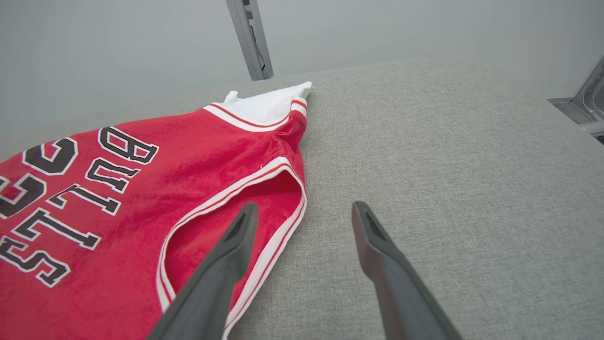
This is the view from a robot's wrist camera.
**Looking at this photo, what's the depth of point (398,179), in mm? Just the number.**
202

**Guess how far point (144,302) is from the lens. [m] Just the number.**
0.161

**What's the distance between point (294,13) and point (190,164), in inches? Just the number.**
20.7

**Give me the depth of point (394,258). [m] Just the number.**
0.075

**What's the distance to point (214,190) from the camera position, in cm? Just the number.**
21.0

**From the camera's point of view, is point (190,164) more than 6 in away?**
yes

